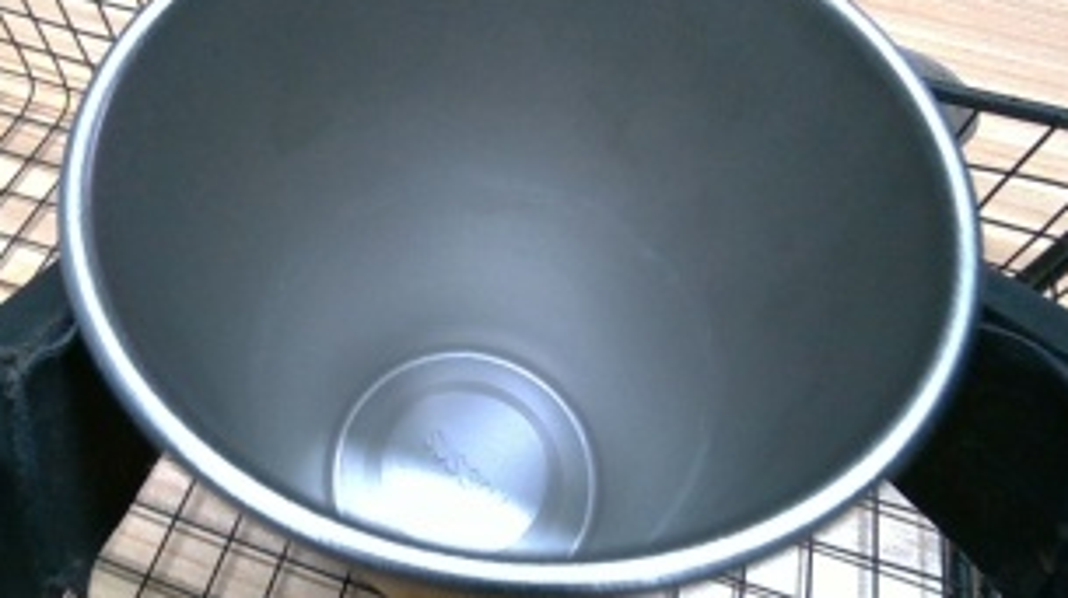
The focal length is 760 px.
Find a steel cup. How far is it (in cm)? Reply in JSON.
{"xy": [523, 232], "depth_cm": 13.6}
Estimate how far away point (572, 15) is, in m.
0.108
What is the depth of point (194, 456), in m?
0.050
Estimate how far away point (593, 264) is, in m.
0.132
